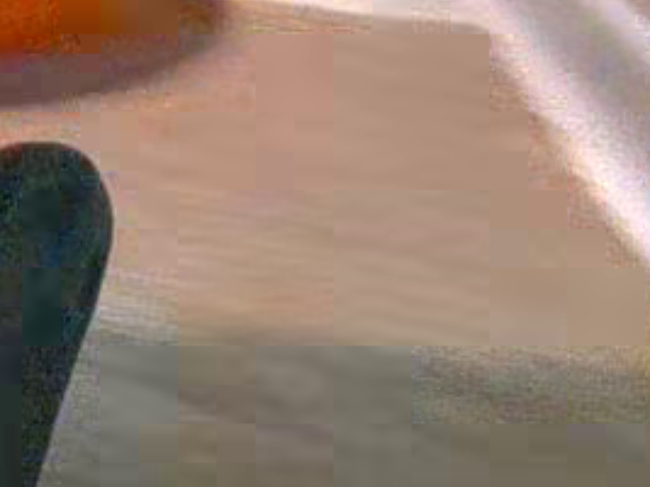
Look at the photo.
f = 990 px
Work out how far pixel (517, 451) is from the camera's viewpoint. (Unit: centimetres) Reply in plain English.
The z-distance from the camera to pixel (517, 451) is 21.2 cm.
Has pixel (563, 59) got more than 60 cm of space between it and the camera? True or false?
false
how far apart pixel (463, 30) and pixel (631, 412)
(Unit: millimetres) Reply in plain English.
Straight-line distance, pixel (463, 30) to pixel (631, 412): 221 mm.
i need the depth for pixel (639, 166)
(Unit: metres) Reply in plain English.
The range from the camera to pixel (639, 166) is 0.271 m.
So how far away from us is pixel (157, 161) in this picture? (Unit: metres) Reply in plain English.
The depth of pixel (157, 161) is 0.249 m.
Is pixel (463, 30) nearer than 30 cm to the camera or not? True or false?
false
